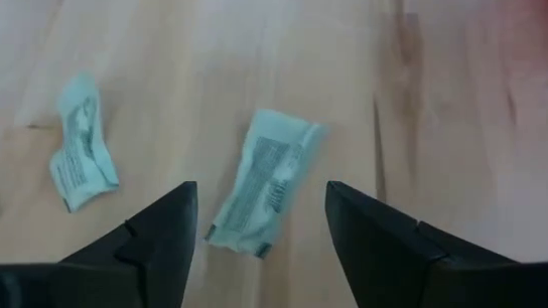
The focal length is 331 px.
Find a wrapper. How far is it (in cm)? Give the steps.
Location: (266, 181)
Edges: (239, 251), (292, 116)
Size in the image = sqrt((292 - 239)^2 + (251 - 116)^2) = 145 px
True size: about 5.9 cm
Distance from the camera = focal length * true size / size in the image = 331 * 5.9 / 145 = 13.5 cm
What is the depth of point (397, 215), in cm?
8.2
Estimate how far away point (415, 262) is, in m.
0.064
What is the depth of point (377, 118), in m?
0.142
